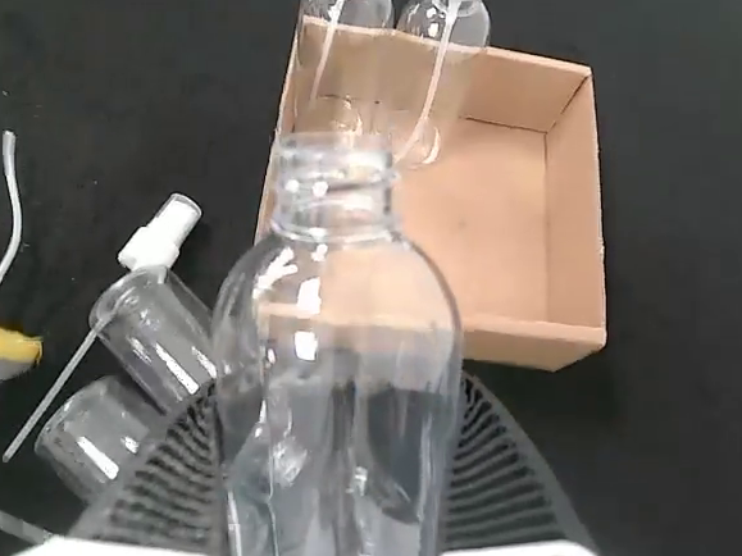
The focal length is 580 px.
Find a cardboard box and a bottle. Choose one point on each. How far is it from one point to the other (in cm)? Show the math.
Cardboard box: at (504, 212), depth ≈ 32.6 cm
Bottle: at (344, 23), depth ≈ 28.6 cm
Difference across the image ≈ 12.4 cm
Depth difference = 32.6 - 28.6 = 4.0 cm
Straight-line distance = √(difference across the image² + depth difference²) = √(12.4² + 4.0²) = 13.0 cm
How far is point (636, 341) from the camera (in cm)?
29.8
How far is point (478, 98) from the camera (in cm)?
33.0
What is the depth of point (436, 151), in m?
0.328
